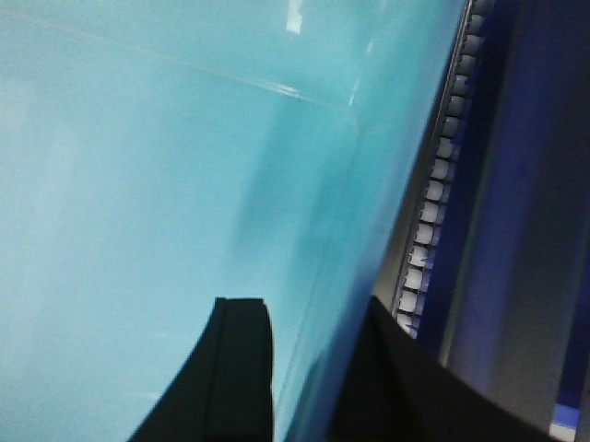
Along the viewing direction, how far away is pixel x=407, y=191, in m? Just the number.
0.241
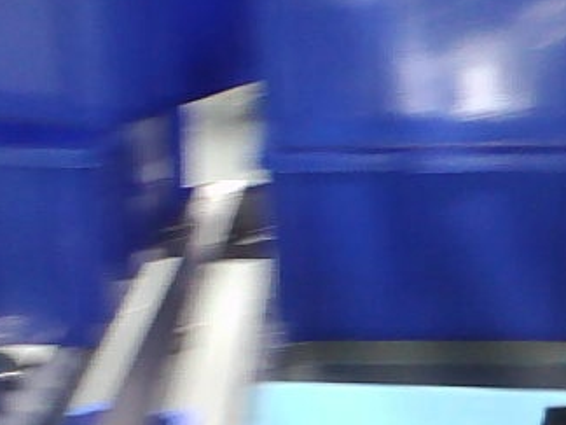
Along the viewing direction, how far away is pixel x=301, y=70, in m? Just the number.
0.633
